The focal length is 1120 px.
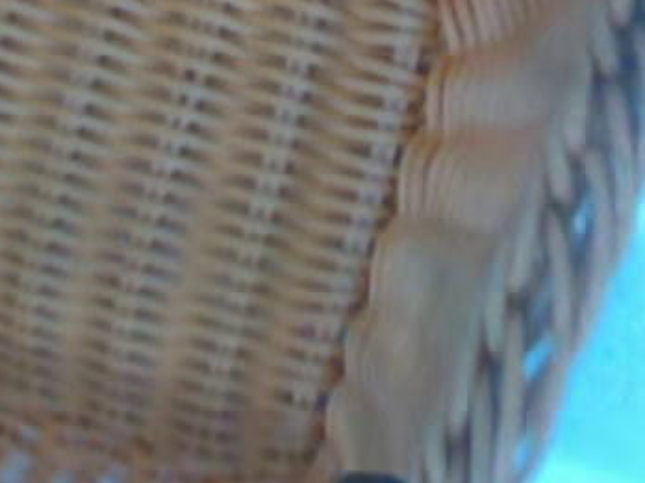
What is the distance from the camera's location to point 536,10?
203 millimetres

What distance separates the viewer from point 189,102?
9.65 inches

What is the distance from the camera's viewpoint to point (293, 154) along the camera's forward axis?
244 mm

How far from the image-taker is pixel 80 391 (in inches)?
10.29

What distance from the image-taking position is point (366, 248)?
0.804 feet

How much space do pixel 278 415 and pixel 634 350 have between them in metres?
0.079

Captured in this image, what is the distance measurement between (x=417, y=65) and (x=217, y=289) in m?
0.065

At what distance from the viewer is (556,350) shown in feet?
0.536

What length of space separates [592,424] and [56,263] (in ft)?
0.414

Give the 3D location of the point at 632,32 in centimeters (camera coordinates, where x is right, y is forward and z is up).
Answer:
(4.1, 15.7, 2.8)

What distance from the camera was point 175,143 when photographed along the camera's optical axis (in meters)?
0.247

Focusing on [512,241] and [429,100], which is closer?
[512,241]

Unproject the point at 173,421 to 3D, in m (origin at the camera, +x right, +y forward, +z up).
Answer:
(-0.035, 0.259, -0.042)

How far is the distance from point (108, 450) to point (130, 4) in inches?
4.03

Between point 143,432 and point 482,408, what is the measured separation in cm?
11.6

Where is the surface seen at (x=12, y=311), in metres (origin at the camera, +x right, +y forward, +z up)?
(-0.073, 0.260, -0.017)

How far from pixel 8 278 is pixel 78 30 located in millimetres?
60

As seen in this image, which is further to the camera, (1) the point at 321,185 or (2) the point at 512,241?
(1) the point at 321,185

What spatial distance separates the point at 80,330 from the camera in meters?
0.258

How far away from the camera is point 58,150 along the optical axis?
0.822ft
